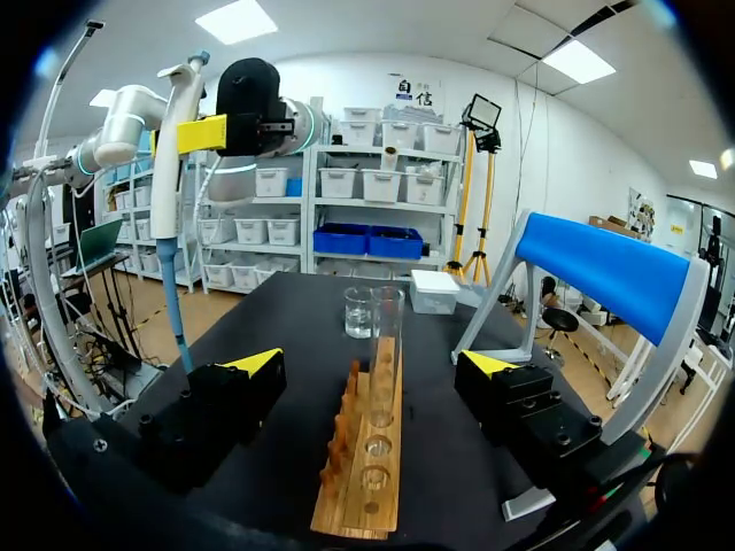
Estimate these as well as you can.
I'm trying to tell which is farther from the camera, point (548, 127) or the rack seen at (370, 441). point (548, 127)
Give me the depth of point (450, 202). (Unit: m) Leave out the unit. 2.118
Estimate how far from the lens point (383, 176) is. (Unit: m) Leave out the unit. 1.634
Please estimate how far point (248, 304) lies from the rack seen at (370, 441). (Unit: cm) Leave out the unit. 47.8
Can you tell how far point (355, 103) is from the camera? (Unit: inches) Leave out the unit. 78.5
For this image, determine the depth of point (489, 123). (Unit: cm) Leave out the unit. 141.2
